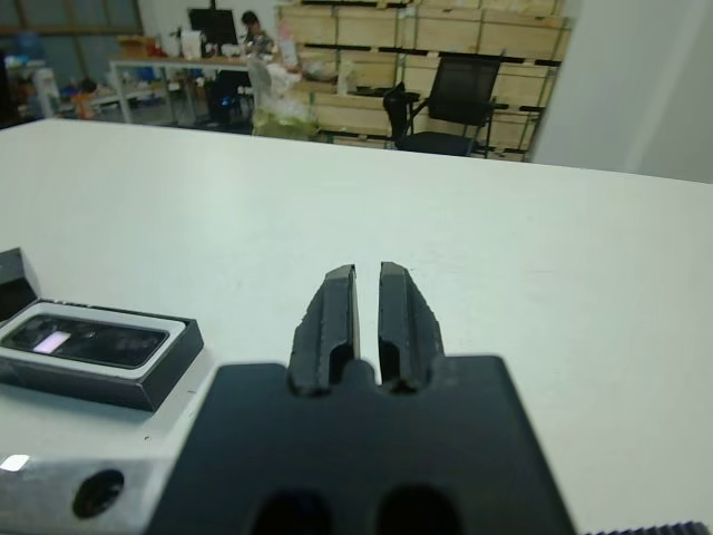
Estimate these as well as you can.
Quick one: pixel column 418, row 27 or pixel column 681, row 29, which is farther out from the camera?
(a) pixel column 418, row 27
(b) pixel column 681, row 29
(a) pixel column 418, row 27
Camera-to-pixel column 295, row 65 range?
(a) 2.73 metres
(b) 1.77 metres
(a) 2.73 metres
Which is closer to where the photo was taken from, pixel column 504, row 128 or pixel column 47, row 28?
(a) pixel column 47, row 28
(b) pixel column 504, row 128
(b) pixel column 504, row 128
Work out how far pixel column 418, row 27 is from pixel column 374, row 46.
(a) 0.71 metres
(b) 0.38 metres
(b) 0.38 metres
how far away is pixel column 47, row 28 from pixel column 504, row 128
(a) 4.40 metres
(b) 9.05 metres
(a) 4.40 metres
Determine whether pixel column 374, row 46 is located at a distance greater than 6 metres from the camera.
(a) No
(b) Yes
(a) No
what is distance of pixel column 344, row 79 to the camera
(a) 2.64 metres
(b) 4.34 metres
(a) 2.64 metres
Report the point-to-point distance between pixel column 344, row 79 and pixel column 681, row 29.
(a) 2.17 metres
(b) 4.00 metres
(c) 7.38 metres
(a) 2.17 metres
